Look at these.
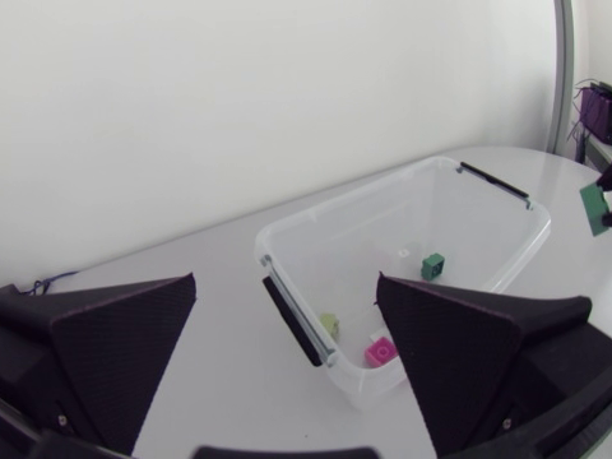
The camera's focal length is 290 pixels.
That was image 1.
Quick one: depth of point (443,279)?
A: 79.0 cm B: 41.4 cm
B
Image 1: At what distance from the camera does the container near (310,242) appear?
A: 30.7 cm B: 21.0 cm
A
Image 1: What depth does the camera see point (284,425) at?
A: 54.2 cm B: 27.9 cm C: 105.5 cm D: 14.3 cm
B
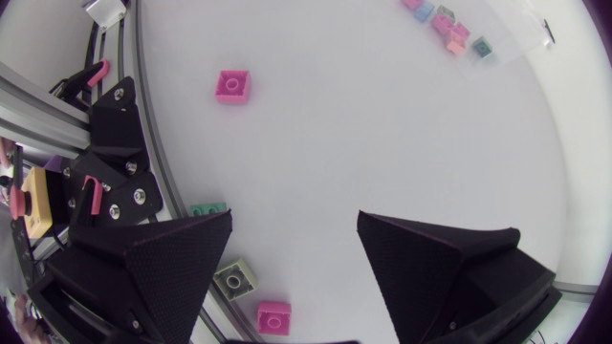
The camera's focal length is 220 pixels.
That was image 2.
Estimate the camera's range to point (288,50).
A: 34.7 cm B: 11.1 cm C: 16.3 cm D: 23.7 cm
D
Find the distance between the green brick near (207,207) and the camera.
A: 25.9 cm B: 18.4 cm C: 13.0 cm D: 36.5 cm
B
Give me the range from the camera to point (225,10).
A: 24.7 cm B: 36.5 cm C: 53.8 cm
A
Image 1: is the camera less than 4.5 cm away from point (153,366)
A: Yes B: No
B
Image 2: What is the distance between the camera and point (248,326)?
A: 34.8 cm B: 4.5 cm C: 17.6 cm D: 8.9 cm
C
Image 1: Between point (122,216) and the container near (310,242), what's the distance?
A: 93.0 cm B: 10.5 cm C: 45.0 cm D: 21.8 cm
C
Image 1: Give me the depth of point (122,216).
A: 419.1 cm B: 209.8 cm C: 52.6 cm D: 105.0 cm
C
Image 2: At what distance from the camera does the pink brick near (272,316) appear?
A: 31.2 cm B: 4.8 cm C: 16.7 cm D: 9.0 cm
C
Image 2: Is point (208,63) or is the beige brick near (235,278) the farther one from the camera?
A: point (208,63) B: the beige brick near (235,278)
A
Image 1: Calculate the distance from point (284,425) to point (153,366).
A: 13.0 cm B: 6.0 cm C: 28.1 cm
C
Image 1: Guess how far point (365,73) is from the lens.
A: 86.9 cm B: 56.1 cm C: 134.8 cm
B
